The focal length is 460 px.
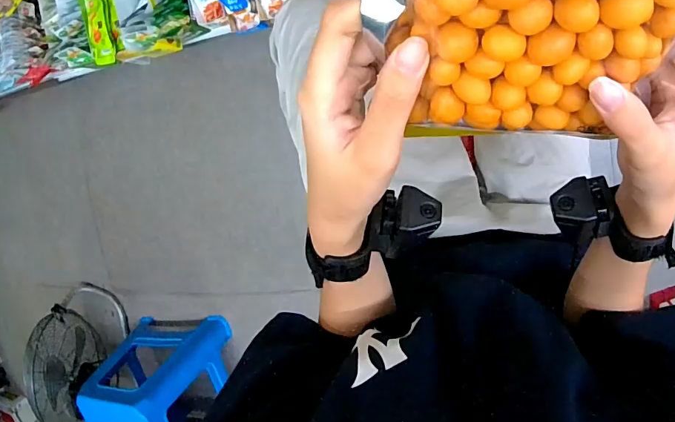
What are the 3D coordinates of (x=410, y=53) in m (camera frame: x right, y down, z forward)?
(0.029, -0.063, 0.175)

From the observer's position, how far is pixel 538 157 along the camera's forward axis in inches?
19.96

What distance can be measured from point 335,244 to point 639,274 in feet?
0.798

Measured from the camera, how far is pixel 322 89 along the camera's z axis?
196 mm

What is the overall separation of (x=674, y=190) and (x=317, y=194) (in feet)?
0.672

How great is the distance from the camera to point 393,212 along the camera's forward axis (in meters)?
0.313

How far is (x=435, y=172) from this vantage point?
1.791 feet

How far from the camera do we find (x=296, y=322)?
418 mm

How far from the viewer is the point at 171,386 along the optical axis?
1133 millimetres

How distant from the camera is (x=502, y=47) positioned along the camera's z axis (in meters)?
0.158

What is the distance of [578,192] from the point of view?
0.910ft

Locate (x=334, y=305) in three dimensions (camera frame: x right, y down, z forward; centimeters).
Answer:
(-0.5, 8.2, 39.4)

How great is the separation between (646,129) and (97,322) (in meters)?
1.818

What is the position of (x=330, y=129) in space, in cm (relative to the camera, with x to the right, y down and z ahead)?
(-0.4, -3.7, 20.8)

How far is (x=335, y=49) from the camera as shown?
0.183 m
